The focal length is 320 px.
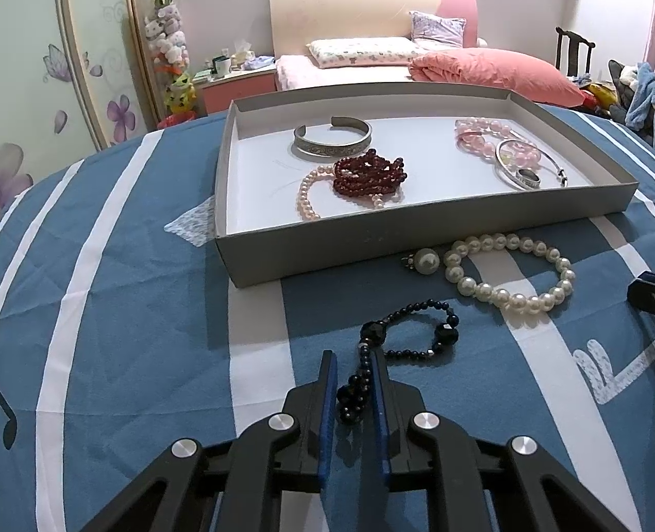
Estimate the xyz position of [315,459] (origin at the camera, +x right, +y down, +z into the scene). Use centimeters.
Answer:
(-0.4, 4.5, 6.4)

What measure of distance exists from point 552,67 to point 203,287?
1.643 m

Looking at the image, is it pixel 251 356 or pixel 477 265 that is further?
pixel 477 265

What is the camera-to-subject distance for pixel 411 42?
5.267ft

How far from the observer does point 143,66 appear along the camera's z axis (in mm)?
1489

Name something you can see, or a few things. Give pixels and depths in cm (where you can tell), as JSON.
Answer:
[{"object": "blue cloth", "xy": [122, 307], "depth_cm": 15.3}, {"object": "white pearl bracelet", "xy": [509, 272]}, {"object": "silver cuff", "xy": [332, 138]}, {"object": "ring", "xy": [528, 178]}, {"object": "bed", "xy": [346, 76], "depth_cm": 136.4}, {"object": "grey tray", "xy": [406, 227], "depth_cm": 14.8}]

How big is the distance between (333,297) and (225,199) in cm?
8.4

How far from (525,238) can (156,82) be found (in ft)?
7.293

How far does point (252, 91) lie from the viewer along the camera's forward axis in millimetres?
1632

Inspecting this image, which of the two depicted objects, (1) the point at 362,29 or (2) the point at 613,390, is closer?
(2) the point at 613,390

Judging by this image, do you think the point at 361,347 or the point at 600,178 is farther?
the point at 600,178

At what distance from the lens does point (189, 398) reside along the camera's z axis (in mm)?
118

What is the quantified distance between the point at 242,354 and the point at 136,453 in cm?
6.9

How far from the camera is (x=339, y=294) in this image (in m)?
0.151

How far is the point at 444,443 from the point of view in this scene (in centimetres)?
6.2

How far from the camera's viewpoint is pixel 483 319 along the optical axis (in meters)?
0.136

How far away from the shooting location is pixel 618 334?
119mm

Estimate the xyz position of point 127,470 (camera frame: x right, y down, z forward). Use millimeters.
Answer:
(-88, 84, 94)
